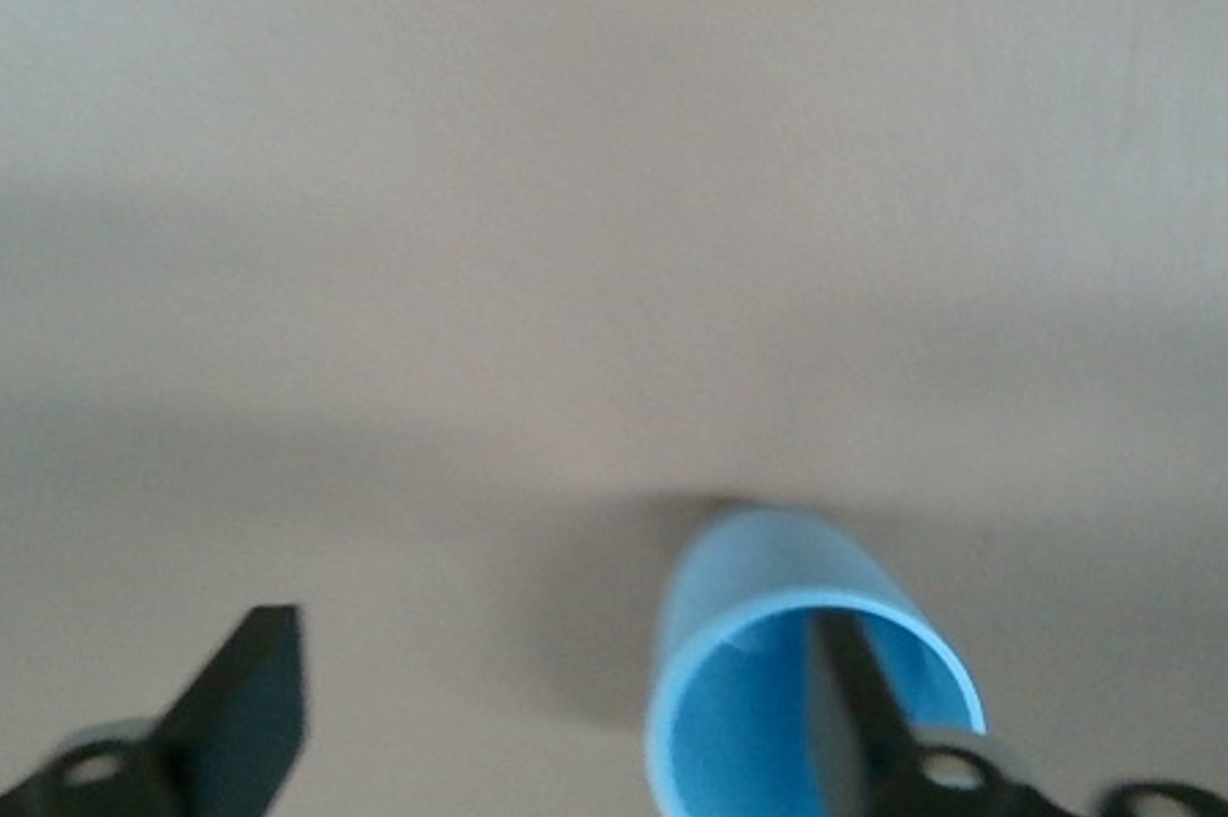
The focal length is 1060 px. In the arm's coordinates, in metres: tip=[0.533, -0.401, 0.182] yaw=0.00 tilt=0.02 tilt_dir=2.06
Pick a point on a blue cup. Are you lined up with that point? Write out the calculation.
Blue cup: at (728, 747)
Where the gripper would land: (591, 439)
Gap right in the picture ≈ 0.038 m
Gap up in the picture ≈ -0.074 m
Picture right, in the arm's axes = (cos(yaw), sin(yaw)) = (cos(0.00), sin(0.00)) = (1.000, 0.000)
Picture up, in the arm's axes = (-sin(yaw), cos(yaw)) = (0.000, 1.000)
Move = gap right * picture right + gap up * picture up = 0.038 * (1.000, 0.000) + (-0.074) * (0.000, 1.000) = (0.038, -0.074) m
Target = tip + move = (0.533, -0.401) + (0.038, -0.074) = (0.571, -0.475) m
Length of the move = sqrt(0.038^2 + (-0.074)^2) = 0.083 m
Lined up (within 0.02 m)? 0.083 >= 0.02, so no
